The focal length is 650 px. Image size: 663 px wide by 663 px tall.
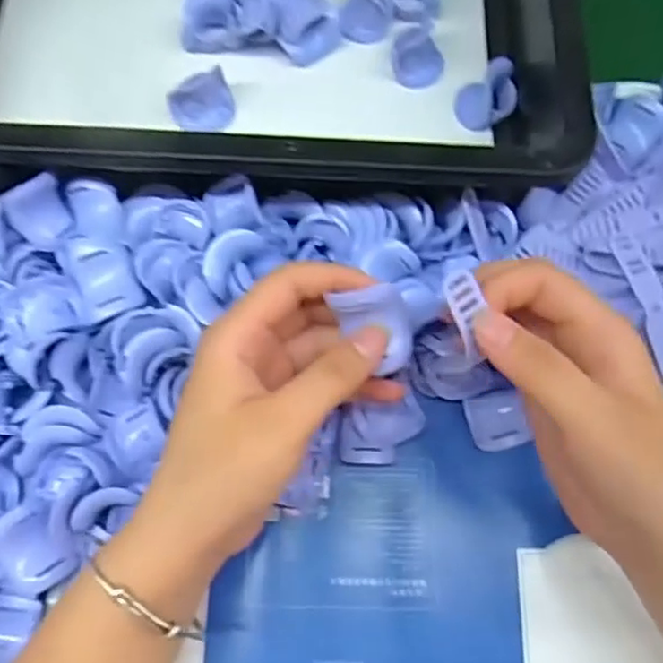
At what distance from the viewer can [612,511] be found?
0.252 meters

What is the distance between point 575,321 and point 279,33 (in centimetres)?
25.7

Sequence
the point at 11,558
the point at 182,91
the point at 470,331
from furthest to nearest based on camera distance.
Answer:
the point at 182,91, the point at 11,558, the point at 470,331

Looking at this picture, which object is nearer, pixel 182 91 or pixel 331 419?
pixel 331 419

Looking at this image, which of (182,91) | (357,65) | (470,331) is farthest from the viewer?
(357,65)

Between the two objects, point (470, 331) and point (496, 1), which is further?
point (496, 1)

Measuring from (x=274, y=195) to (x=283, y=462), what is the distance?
0.530 feet

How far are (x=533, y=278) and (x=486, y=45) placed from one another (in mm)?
221

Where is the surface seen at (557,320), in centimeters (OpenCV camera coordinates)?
(8.9, -0.4, 25.7)

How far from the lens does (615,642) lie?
1.019 feet

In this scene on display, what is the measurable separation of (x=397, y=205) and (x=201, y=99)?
136 mm

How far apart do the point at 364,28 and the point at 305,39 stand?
0.143 ft

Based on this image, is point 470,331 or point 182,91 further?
point 182,91

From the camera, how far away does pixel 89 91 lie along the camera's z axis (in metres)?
0.421

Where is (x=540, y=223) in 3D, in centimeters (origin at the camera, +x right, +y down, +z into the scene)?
(11.7, -6.0, 36.3)

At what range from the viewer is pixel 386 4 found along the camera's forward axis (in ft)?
1.331

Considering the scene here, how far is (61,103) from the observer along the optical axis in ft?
1.348

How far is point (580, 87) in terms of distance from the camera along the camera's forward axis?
31.6 cm

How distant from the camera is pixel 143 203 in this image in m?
0.340

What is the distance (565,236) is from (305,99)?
0.610 feet

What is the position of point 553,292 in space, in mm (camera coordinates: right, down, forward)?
(87, -15, 254)

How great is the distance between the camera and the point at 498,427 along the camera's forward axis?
33.2cm

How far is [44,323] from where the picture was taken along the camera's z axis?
32.1 centimetres
